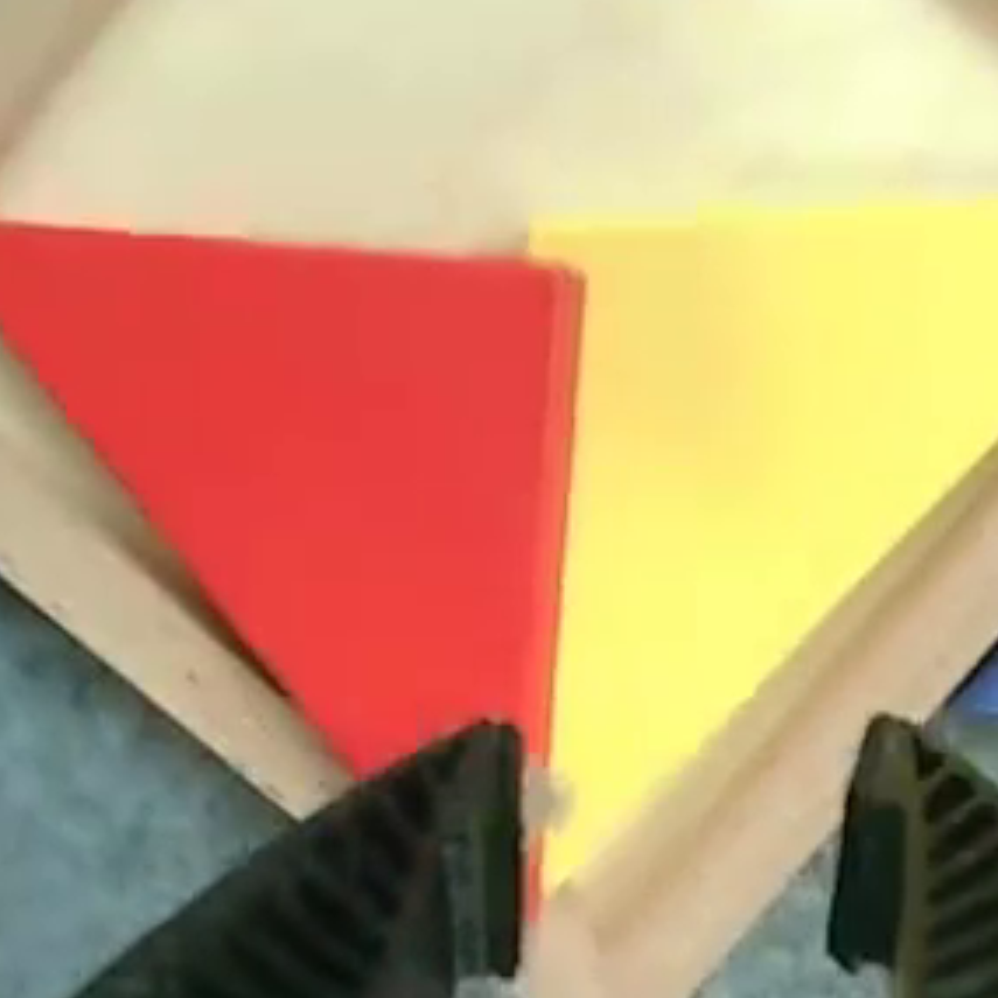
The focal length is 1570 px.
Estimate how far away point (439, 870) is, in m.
0.11
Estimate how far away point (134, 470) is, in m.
0.16
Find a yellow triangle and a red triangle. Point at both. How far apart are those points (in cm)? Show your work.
Yellow triangle: pixel (800, 376), depth ≈ 15.7 cm
Red triangle: pixel (330, 421), depth ≈ 16.0 cm
Gap in the image plane ≈ 4.7 cm
Depth gap = 16.0 - 15.7 = 0.3 cm
Distance = √(gap in the image plane² + depth gap²) = √(4.7² + 0.3²) = 4.7 cm
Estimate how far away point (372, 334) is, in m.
0.16
